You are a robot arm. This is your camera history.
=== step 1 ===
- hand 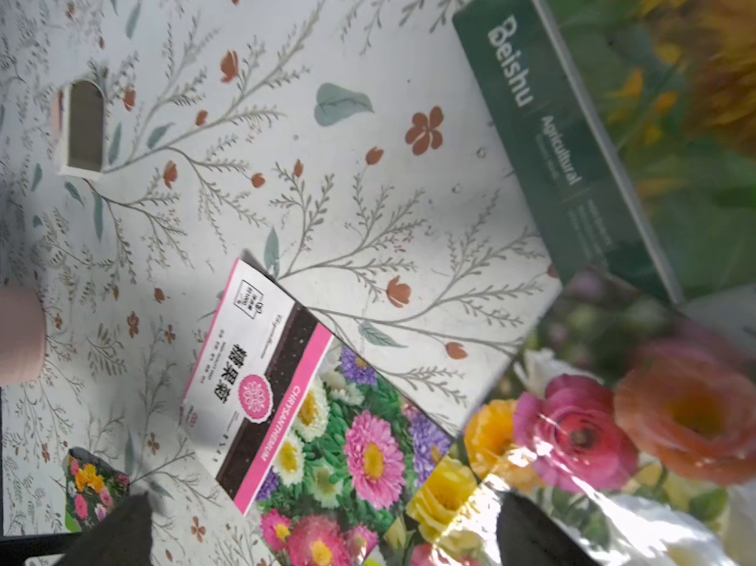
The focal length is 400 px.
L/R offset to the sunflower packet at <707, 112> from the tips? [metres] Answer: right: 0.102
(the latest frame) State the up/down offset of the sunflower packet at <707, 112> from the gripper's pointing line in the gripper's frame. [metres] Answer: up: 0.079
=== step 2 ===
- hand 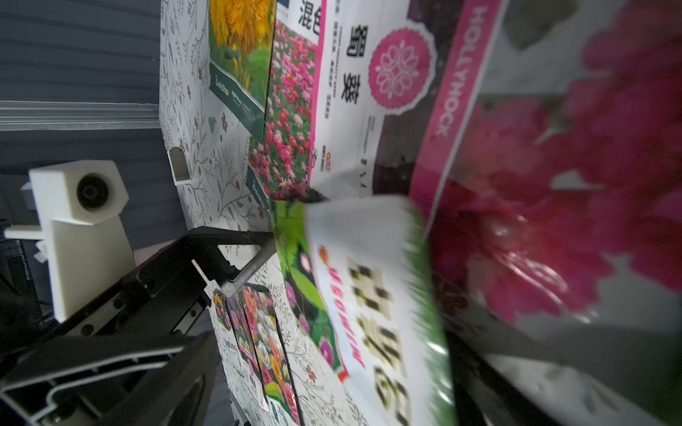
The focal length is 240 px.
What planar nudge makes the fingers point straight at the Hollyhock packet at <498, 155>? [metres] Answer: right: 0.047, then up: 0.070
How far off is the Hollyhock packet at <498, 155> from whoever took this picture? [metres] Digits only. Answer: 0.068
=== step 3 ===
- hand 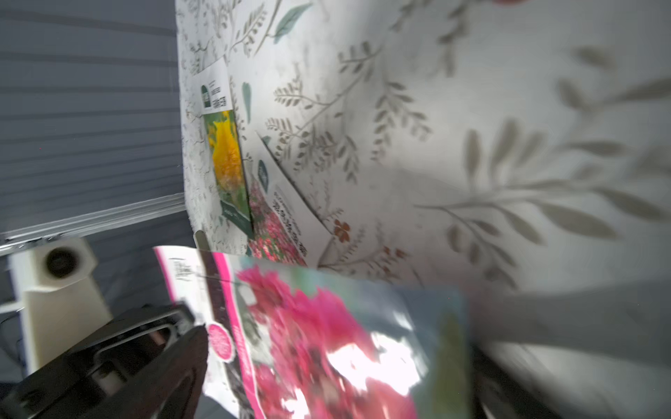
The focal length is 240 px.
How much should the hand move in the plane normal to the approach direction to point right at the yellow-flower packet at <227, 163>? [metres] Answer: left: 0.119, then up: 0.004
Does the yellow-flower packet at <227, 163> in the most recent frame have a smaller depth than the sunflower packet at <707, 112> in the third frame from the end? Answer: no
